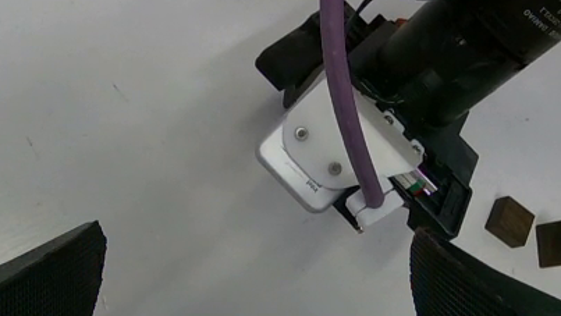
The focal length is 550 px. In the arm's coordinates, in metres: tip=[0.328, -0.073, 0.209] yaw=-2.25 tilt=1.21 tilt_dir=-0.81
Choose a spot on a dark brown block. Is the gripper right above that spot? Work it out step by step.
Dark brown block: pixel (510, 220)
Going straight down, the gripper lands at: (160, 294)
Offset right in the picture ≈ 0.264 m
Offset up in the picture ≈ 0.064 m
Picture right, in the arm's axes = (cos(yaw), sin(yaw)) = (cos(-2.25), sin(-2.25)) = (-0.628, -0.778)
Picture up, in the arm's axes = (-sin(yaw), cos(yaw)) = (0.778, -0.628)
Move = offset right · picture right + offset up · picture up = 0.264 · (-0.628, -0.778) + 0.064 · (0.778, -0.628) = (-0.116, -0.246) m
Goal = tip + move = (0.328, -0.073) + (-0.116, -0.246) = (0.212, -0.319) m
Length of the move = √((-0.116)² + (-0.246)²) = 0.272 m
Lined up (within 0.02 m)? 0.272 ≥ 0.02, so no
